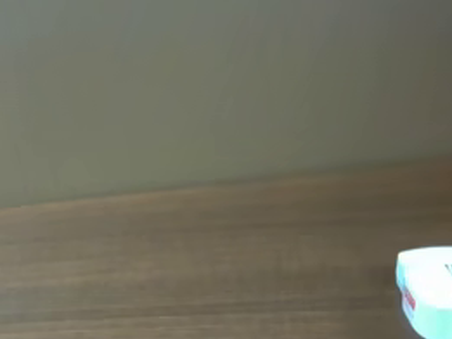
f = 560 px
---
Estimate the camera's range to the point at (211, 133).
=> Its depth is about 60.9 centimeters.
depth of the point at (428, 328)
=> About 34.1 centimeters.
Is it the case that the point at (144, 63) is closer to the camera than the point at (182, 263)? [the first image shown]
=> no
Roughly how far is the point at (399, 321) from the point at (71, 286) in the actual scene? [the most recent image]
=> The distance is about 24.9 centimeters.
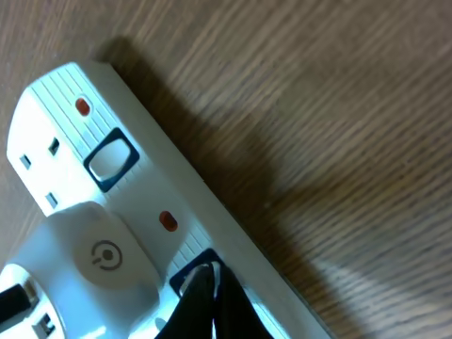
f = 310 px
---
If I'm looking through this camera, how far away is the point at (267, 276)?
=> That's 10.5 centimeters.
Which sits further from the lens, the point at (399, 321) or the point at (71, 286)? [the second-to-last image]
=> I think the point at (71, 286).
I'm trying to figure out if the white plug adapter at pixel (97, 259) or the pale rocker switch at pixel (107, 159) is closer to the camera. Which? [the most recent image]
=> I'd say the white plug adapter.
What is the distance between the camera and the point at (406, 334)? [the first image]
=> Its depth is about 38.2 centimeters.
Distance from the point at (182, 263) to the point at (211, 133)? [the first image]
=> That's roughly 17.6 centimeters.
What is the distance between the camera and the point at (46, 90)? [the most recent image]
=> It's about 11.8 centimeters away.
